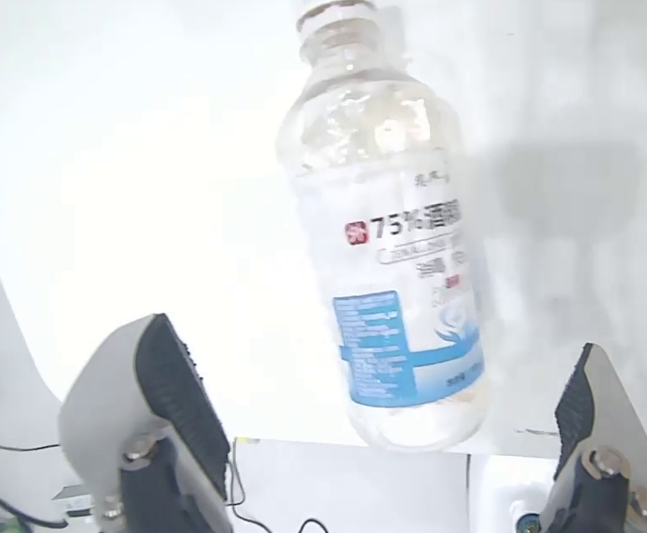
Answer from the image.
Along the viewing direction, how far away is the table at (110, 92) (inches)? 9.4 in.
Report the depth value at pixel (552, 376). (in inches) 7.4 in.
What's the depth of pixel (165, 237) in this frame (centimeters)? 24.9 cm.
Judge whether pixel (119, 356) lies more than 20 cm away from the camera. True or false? False.
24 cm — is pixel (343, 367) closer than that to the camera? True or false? True.
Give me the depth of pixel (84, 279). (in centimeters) 27.9 cm.
